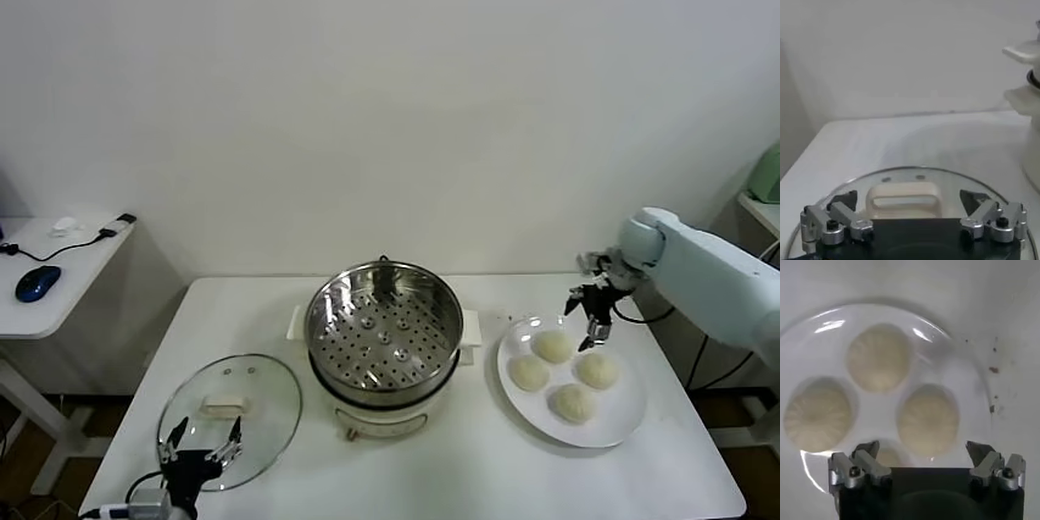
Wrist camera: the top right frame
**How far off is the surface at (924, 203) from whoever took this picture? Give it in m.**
0.290 metres.

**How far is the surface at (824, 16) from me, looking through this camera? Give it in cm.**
58.0 centimetres.

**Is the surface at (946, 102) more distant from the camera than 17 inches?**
Yes.

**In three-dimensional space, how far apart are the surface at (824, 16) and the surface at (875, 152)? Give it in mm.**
340 millimetres.

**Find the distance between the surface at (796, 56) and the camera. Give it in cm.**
61.7 centimetres.

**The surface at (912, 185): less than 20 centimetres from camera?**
No.

